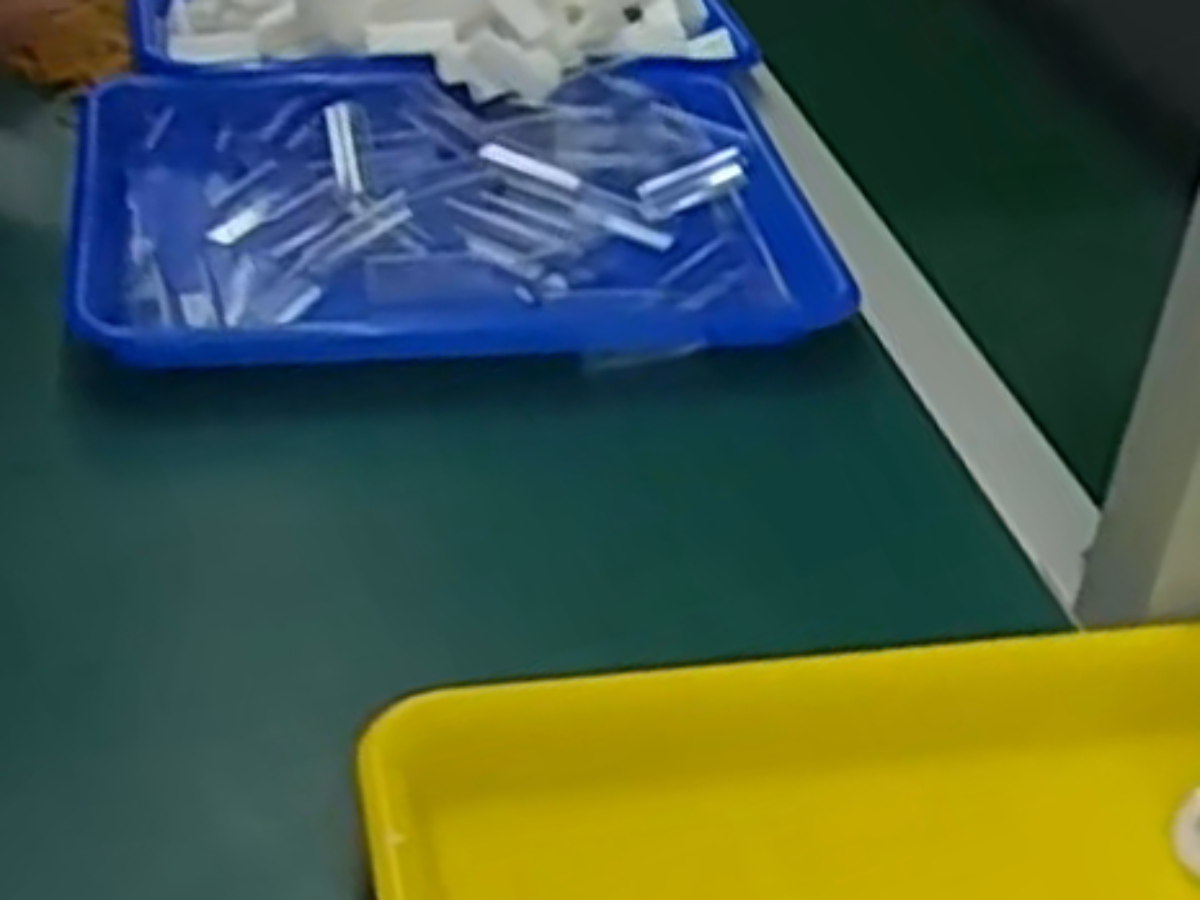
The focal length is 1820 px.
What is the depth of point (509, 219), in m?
0.82
